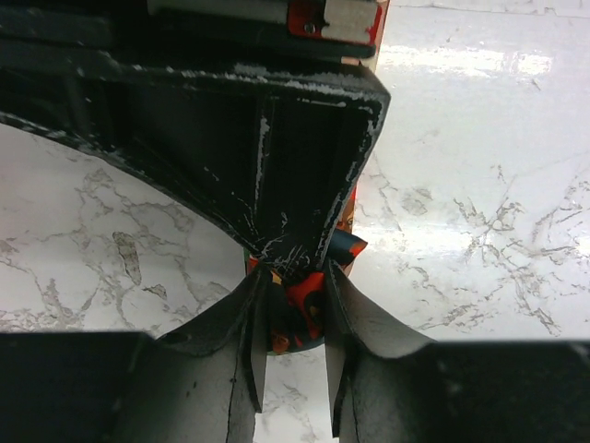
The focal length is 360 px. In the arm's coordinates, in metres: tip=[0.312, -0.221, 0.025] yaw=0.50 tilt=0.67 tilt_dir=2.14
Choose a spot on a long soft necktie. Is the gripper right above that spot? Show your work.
Long soft necktie: pixel (297, 318)
Spot straight below the gripper: (299, 254)
Offset right in the picture ≈ 0.001 m
Offset up in the picture ≈ -0.014 m
Picture right, in the arm's axes = (cos(yaw), sin(yaw)) = (cos(0.50), sin(0.50)) = (0.878, 0.479)
Picture up, in the arm's axes = (-sin(yaw), cos(yaw)) = (-0.479, 0.878)
Move = offset right * picture right + offset up * picture up = 0.001 * (0.878, 0.479) + (-0.014) * (-0.479, 0.878) = (0.008, -0.012) m
New position = tip + move = (0.312, -0.221) + (0.008, -0.012) = (0.320, -0.233) m
Distance to move = sqrt(0.008^2 + (-0.012)^2) = 0.014 m
Lined up (within 0.02 m)? 0.014 < 0.02, so yes
